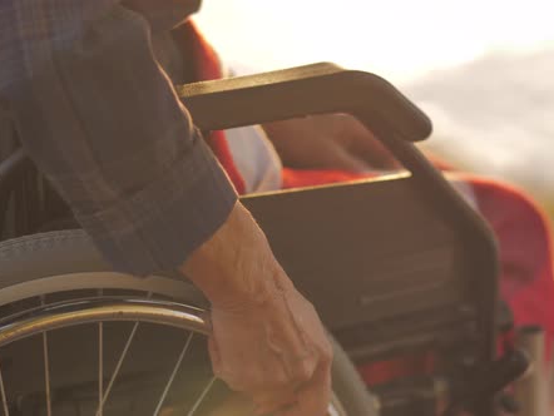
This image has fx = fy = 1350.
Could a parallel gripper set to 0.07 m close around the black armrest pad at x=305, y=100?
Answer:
Yes.
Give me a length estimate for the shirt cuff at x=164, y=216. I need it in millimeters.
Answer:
Approx. 129 mm.
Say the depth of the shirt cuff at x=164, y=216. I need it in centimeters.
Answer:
Approx. 119.9 cm.
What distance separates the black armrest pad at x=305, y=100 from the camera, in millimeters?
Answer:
Approx. 1358 mm.
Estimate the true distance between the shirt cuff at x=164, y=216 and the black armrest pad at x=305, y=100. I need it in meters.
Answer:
Approx. 0.231 m.
